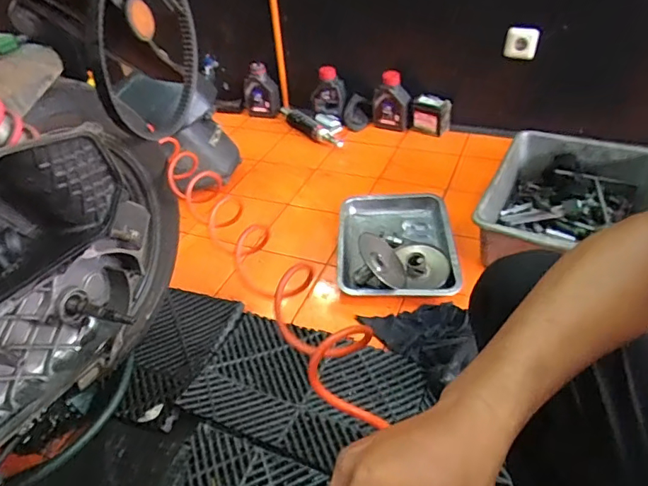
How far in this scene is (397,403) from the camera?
844 mm

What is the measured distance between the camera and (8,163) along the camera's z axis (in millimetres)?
519

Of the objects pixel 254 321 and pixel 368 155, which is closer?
pixel 254 321

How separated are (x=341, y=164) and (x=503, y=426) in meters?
1.245

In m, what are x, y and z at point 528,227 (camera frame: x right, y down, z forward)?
(0.492, -0.037, 1.162)

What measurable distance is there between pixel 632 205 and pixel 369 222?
654 mm

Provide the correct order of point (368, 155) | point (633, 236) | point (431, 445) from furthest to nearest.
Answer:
point (368, 155) > point (633, 236) > point (431, 445)

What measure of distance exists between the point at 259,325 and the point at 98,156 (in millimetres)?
507

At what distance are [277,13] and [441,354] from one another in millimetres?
1336

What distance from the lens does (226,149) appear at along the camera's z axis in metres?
1.427

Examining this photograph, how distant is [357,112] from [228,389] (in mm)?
1139

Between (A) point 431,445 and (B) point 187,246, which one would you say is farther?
(B) point 187,246

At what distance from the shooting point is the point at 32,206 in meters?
0.590

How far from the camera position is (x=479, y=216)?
0.988 meters

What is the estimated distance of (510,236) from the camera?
0.995 m

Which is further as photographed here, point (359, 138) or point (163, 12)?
point (359, 138)

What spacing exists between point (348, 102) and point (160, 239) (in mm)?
992

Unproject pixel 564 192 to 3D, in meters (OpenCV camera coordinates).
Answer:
(0.587, -0.124, 1.177)

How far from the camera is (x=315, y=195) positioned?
4.628ft

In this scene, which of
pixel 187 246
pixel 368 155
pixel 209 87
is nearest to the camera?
pixel 187 246

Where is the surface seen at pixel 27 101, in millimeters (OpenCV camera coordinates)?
(-378, -181, 615)

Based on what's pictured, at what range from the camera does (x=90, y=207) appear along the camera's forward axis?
0.630 metres

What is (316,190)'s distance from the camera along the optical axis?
142.0 centimetres
